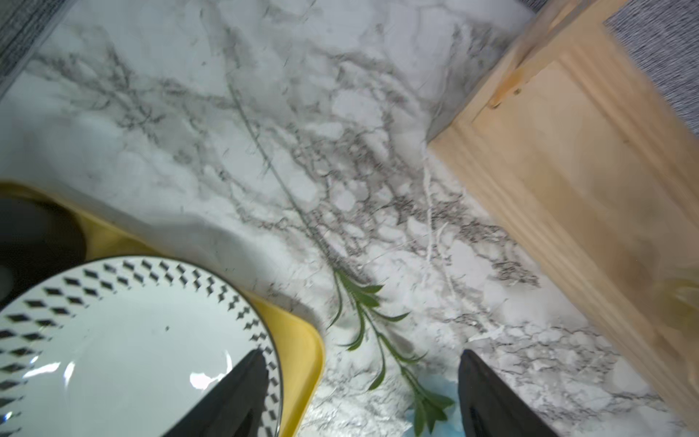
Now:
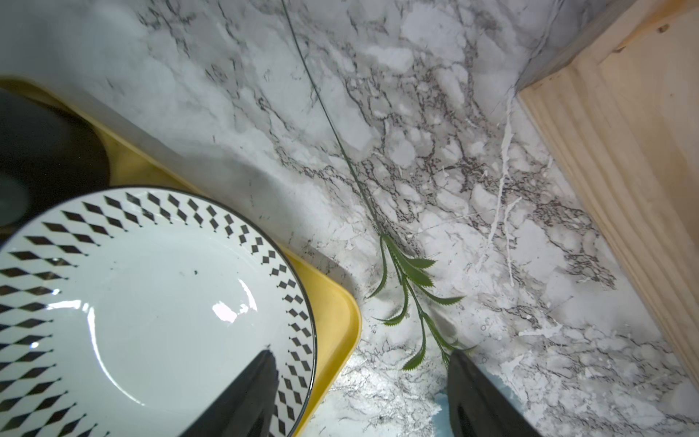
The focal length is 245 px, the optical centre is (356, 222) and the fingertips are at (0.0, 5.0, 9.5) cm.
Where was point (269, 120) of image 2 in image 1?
[230, 188]
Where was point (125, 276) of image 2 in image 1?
[98, 343]
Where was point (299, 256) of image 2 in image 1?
[264, 299]
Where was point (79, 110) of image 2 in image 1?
[61, 200]
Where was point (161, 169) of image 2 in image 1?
[135, 240]
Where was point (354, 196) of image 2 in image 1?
[308, 240]
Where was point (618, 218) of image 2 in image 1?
[521, 228]
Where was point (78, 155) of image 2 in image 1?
[58, 238]
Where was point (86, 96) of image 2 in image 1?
[67, 188]
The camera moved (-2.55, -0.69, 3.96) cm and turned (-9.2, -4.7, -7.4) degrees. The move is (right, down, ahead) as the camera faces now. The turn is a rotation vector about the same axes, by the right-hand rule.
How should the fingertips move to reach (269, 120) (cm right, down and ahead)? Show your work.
Match in image 1: (230, 188)
Lens distortion: small, but non-square pixels can throw off triangulation
Depth ≈ 19.1 cm
Right of the camera ≈ -6.8 cm
Down from the camera ≈ -7.5 cm
Offset = (right, down, depth) - fingertips = (-6.8, -7.5, 19.1) - (0.0, 5.0, 9.5) = (-6.8, -12.5, 9.6) cm
Would the fingertips close on that exact spot? no
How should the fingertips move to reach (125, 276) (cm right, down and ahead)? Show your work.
Match in image 1: (98, 343)
Lens distortion: small
Corrected for the turn = (98, 343) rotated by (9.2, 4.7, 7.4) degrees = (139, 262)
Disparity in x = 139 - 125 = 14 px
Pixels from centre = 139 - 356 = -217 px
Depth = (focal length * move right - pixels from centre * move ahead) / disparity = (245 * (-2.55) - (-217) * 3.96) / 14 = (-624.75 - (-859.32)) / 14 = 234.57 / 14 = 16.8 cm
Right of the camera ≈ -16.0 cm
Down from the camera ≈ 3.4 cm
Offset = (right, down, depth) - fingertips = (-16.0, 3.4, 16.8) - (0.0, 5.0, 9.5) = (-16.0, -1.6, 7.3) cm
Would the fingertips close on that exact spot? no
